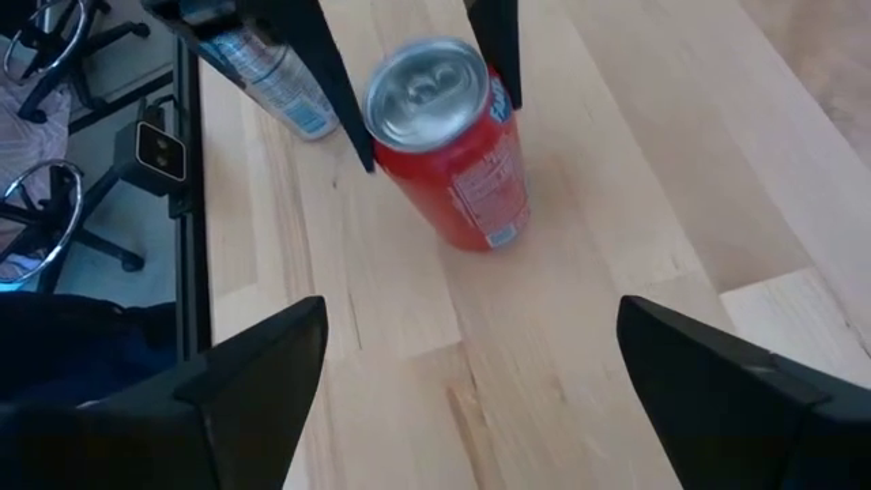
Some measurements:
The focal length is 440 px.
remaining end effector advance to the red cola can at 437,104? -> The red cola can at 437,104 is 9.1 centimetres ahead.
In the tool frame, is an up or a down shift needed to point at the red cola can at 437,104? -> You'd move up.
